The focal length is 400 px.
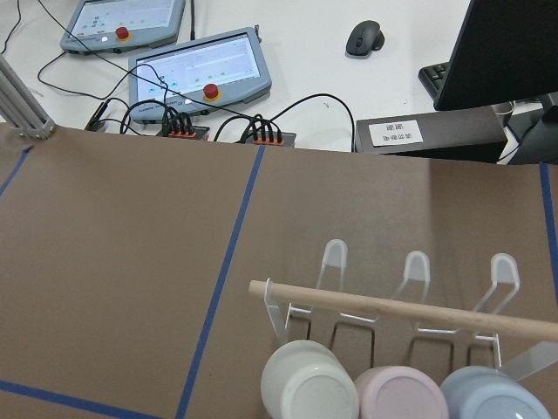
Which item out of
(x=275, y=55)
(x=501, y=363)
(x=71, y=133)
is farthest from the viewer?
(x=275, y=55)

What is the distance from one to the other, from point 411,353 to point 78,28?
1074mm

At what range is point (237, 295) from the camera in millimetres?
503

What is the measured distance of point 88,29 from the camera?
1.015 meters

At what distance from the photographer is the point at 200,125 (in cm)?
81.5

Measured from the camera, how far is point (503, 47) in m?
0.502

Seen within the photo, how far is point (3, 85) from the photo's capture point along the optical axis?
0.593 metres

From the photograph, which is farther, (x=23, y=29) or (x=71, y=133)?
(x=23, y=29)

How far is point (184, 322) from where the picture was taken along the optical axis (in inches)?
19.33

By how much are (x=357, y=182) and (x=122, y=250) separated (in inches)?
13.45

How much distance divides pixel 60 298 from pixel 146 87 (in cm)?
50.3

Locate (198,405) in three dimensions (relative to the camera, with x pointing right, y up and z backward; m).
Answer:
(-0.089, -0.215, -0.438)

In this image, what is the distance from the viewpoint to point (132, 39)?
96.6 cm

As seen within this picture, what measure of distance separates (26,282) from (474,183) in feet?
2.052

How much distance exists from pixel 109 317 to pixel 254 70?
571mm

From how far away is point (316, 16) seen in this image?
0.985 meters

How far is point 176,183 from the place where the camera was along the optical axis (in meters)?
0.611

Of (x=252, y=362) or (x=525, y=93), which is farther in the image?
(x=525, y=93)

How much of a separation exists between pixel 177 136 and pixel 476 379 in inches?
24.87

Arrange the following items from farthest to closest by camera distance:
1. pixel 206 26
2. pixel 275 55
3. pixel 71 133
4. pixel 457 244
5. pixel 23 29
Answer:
pixel 23 29 > pixel 206 26 > pixel 275 55 > pixel 71 133 > pixel 457 244

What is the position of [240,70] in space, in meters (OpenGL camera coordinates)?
(-0.085, 0.292, -0.855)

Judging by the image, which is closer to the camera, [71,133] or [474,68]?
[474,68]

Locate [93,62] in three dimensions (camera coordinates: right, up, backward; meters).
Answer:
(-0.454, 0.355, -0.982)
